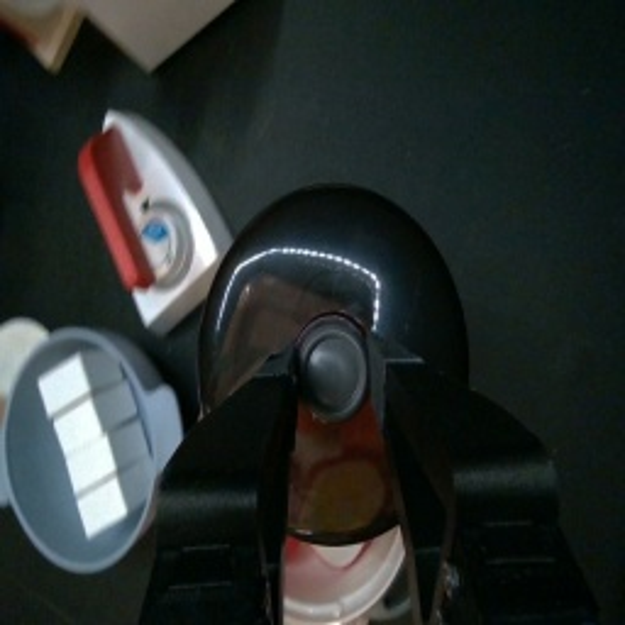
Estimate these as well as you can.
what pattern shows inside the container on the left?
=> white and grey squares
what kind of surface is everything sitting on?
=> plain black surface
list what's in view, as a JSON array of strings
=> ["dark round lid with knob", "grey bowl", "white item with red handle", "white and pink round item", "black gripper fingers"]
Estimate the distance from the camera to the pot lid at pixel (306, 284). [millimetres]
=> 150mm or so.
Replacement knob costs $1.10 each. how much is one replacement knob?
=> A replacement knob costs $1.10.
